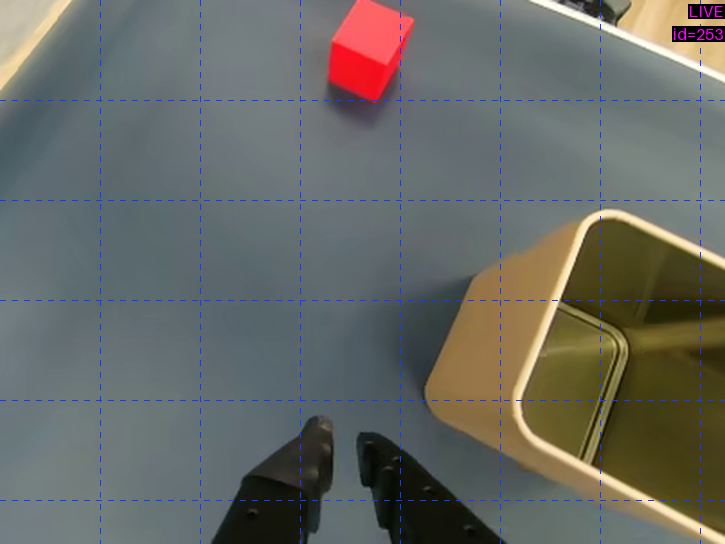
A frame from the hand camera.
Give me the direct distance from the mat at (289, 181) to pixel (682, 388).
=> That's roughly 7.0 inches.
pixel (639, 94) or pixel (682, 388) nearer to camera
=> Pixel (682, 388), by the look of it.
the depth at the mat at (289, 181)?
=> About 8.6 inches.
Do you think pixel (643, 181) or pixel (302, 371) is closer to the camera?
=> pixel (302, 371)
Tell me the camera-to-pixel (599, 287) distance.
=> Pixel (599, 287) sits about 7.8 inches away.
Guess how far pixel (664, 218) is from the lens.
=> Its depth is about 10.0 inches.
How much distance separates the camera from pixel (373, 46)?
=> About 8.4 inches from the camera.
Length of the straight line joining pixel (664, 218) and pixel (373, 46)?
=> About 6.6 inches.
